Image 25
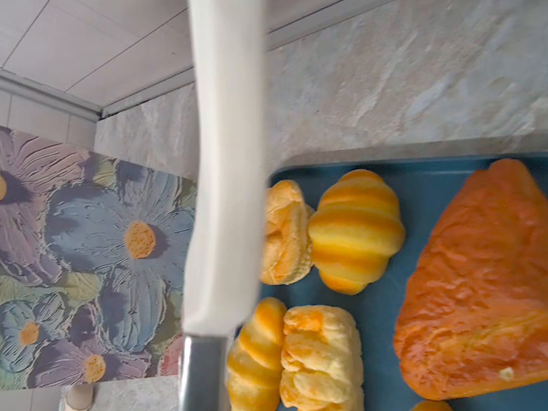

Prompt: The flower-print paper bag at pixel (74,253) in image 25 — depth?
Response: Roughly 0.305 metres.

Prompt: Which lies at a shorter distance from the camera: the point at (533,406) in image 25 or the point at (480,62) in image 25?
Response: The point at (533,406) in image 25.

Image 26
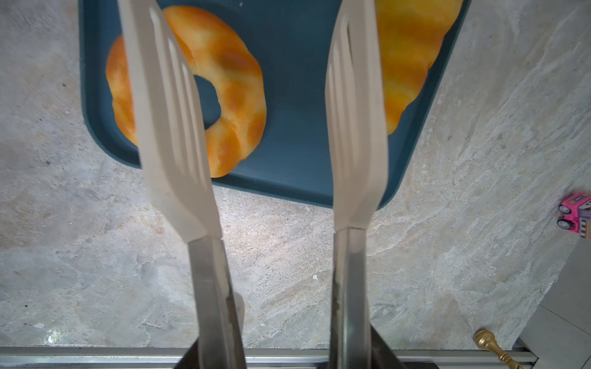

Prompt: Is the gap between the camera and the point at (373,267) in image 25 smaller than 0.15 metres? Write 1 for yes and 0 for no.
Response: 0

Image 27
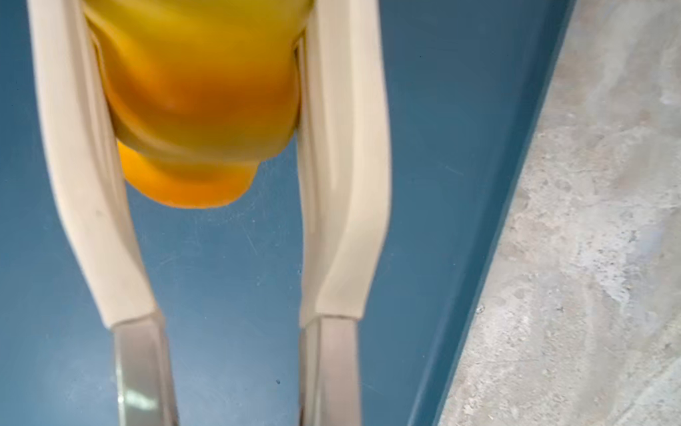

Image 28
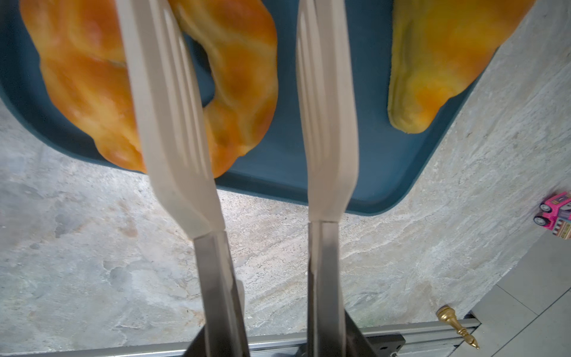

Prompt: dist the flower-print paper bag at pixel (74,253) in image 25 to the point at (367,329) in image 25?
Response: Roughly 0.261 metres.

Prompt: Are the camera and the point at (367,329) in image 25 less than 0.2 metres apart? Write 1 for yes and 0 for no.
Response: 0

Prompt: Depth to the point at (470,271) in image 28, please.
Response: Roughly 0.310 metres.

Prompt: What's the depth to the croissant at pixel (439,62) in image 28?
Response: Roughly 0.111 metres.

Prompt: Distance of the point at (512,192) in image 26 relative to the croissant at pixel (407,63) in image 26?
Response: Roughly 0.233 metres.

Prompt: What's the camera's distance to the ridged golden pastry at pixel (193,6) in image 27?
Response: Roughly 0.079 metres.

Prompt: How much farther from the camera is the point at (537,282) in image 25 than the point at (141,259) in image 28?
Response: 0.061 metres.

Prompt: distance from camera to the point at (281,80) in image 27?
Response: Roughly 0.091 metres.

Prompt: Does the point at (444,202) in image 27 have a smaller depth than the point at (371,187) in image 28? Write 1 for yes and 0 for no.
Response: 0

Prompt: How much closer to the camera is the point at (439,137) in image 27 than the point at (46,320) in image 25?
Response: 0.049 metres.

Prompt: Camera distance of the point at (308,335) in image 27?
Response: Roughly 0.075 metres.

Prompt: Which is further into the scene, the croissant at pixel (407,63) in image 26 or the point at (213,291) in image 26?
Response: The croissant at pixel (407,63) in image 26.

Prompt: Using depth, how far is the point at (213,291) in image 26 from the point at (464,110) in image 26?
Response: Roughly 0.275 metres.

